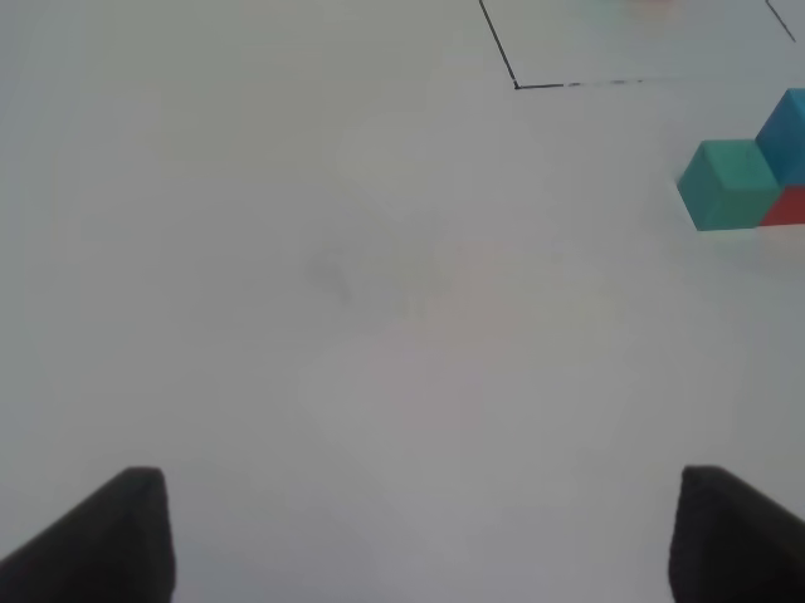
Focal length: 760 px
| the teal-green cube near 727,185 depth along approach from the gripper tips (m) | 0.34 |
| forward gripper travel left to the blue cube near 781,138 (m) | 0.35 |
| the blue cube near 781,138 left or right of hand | right |
